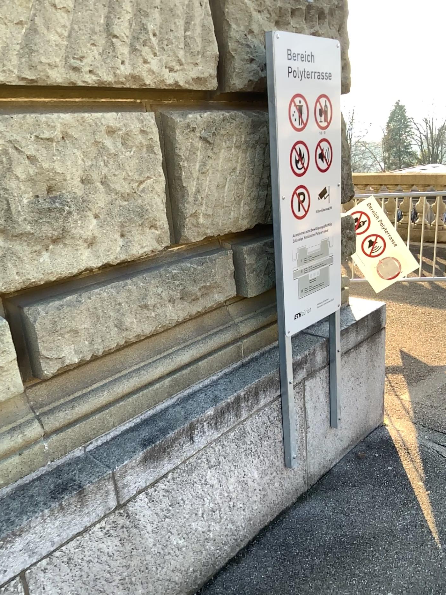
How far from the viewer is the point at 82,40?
1377 mm

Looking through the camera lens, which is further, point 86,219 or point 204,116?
point 204,116

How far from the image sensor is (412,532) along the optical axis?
2113mm

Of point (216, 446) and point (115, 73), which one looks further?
point (216, 446)

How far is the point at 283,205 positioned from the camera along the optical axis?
1.90 meters

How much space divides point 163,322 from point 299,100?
962 mm

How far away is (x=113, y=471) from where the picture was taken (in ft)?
4.95

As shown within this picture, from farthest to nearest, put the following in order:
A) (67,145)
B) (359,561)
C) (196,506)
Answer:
(359,561) → (196,506) → (67,145)

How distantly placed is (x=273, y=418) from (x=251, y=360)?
0.25 meters

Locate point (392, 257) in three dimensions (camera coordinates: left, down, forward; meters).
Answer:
(-1.59, -0.37, 4.72)

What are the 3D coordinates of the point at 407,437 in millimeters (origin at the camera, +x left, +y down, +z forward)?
(-915, 694, 2529)

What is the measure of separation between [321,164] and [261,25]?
0.57 m

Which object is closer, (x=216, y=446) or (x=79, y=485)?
(x=79, y=485)

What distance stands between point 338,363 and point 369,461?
59 centimetres

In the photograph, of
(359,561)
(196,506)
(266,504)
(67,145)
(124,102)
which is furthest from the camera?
(266,504)

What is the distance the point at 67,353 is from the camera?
146 cm

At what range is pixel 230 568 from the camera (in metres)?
1.96

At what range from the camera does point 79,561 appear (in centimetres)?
146

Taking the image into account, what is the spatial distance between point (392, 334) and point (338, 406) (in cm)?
204

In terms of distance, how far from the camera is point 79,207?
1436 millimetres

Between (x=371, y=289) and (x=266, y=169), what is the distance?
3.06 meters

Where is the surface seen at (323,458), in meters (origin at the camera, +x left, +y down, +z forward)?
(-0.49, 0.78, 2.47)

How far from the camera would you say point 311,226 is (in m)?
2.04
